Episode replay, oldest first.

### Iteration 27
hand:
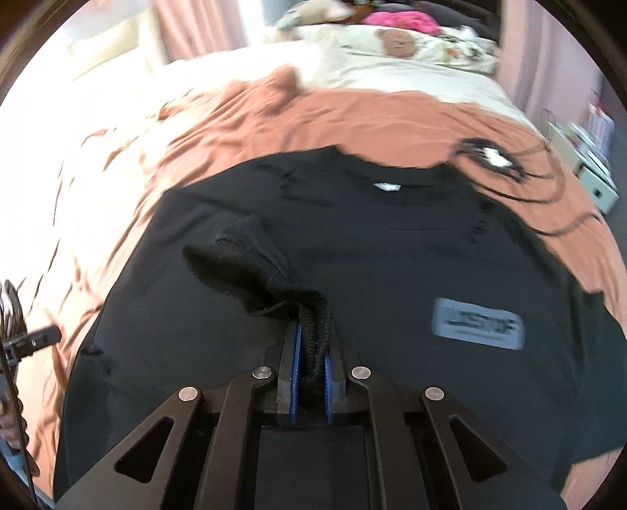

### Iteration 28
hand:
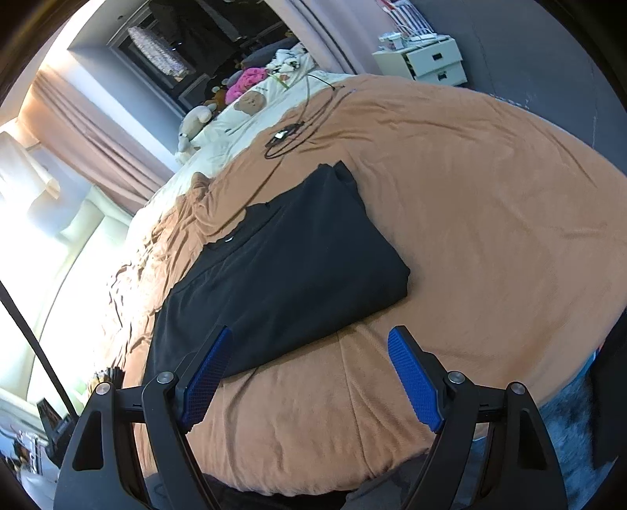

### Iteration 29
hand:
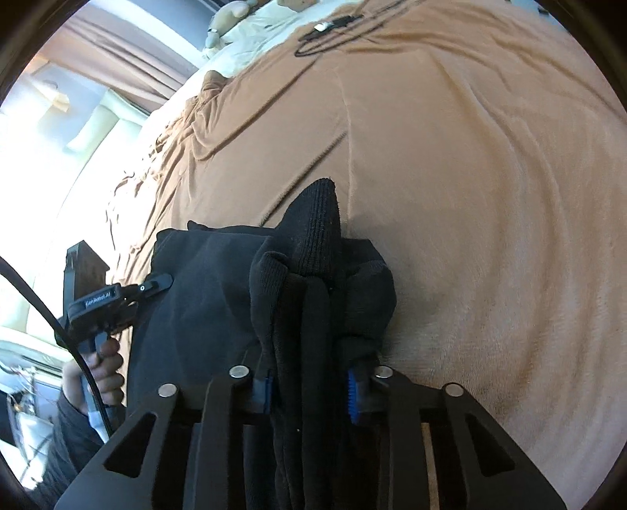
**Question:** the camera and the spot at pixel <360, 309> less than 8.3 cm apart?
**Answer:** No.

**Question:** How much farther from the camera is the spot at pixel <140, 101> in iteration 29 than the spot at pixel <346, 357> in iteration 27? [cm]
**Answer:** 91.0 cm.

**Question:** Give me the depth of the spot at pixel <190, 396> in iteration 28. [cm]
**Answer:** Roughly 6.6 cm.

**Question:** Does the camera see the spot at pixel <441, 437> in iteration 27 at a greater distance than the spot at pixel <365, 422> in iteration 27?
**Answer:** No.

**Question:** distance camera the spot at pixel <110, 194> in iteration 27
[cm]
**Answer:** Roughly 44.4 cm.

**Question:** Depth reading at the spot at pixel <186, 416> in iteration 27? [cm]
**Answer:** Roughly 5.6 cm.

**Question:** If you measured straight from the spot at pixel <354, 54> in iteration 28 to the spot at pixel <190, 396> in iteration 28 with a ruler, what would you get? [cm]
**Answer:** Roughly 161.8 cm.

